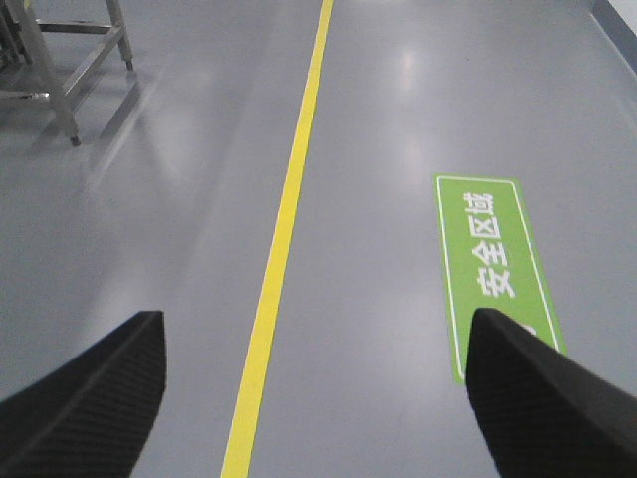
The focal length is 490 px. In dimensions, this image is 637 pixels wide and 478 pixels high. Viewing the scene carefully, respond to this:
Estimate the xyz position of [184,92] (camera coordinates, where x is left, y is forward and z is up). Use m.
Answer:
(0.571, 2.112, 0.561)

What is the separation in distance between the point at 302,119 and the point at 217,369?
1.107m

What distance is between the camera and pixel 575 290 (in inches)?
55.94

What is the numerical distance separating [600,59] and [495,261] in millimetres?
1562

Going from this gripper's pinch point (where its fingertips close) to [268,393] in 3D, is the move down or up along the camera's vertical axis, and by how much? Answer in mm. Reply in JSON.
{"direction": "down", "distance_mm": 376}

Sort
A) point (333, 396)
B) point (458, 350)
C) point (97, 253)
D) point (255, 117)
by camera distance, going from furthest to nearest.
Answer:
point (255, 117)
point (97, 253)
point (458, 350)
point (333, 396)

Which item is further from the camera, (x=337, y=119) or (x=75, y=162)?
(x=337, y=119)

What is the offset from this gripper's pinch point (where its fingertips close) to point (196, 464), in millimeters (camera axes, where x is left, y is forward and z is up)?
(260, 941, -487)

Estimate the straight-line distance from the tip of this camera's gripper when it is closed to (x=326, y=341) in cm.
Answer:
119.0

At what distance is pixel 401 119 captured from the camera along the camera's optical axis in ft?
6.568

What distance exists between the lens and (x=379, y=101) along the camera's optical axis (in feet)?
6.886

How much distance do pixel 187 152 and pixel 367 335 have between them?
0.977 m

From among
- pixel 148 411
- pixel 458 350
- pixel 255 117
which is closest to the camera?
pixel 148 411

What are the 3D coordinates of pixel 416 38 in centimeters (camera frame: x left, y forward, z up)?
(-50.1, 252.2, 94.4)

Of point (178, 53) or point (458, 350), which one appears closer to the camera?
point (458, 350)

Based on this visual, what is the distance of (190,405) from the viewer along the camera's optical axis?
3.773 feet

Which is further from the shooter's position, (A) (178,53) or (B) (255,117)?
(A) (178,53)

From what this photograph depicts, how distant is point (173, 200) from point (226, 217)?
198mm

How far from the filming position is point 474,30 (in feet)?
8.553

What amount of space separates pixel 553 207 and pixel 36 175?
176.5 centimetres

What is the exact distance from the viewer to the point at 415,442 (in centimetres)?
110.5

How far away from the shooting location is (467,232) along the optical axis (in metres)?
1.567

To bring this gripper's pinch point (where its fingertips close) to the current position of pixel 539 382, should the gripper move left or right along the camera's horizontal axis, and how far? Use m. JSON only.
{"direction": "right", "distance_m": 0.039}

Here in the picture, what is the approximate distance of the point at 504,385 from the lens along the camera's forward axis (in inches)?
3.96

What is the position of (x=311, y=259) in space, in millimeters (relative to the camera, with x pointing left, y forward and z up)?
(21, 1469, -109)

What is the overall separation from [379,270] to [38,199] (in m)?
1.132

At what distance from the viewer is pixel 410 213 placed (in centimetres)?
162.0
